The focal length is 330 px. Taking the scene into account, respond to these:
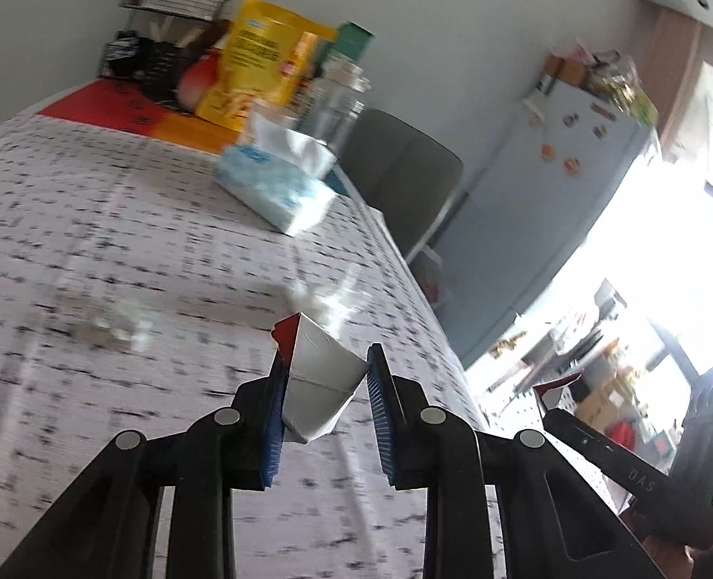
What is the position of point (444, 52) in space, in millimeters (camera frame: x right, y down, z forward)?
(314, -778, 871)

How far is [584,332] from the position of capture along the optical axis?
1.504 m

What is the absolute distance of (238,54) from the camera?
1.631ft

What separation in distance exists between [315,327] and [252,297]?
18.8 cm

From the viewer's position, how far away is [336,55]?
0.749m

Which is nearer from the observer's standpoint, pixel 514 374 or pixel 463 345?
pixel 463 345

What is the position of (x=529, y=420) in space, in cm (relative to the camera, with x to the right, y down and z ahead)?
(105.9, 79.9, 171.1)

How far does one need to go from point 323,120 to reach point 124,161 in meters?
0.392

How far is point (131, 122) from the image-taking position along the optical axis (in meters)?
0.412

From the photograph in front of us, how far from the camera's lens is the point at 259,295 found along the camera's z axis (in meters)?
0.296

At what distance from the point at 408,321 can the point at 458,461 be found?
0.336 metres

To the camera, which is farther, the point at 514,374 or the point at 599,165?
the point at 514,374

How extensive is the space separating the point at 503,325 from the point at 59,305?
4.050ft

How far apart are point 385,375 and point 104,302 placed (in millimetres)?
217

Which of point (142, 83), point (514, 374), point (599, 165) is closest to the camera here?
point (142, 83)

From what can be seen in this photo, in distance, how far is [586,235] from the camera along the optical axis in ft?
2.946

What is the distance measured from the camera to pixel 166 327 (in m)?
0.216

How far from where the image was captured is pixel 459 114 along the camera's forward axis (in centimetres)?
105.5

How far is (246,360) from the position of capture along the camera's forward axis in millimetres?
237

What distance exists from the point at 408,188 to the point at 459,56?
0.552 m

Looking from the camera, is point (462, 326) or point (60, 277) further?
point (462, 326)

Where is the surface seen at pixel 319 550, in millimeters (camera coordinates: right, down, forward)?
(-18, 160, 155)

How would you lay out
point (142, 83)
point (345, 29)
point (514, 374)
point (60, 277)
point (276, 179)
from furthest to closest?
point (514, 374)
point (345, 29)
point (142, 83)
point (276, 179)
point (60, 277)
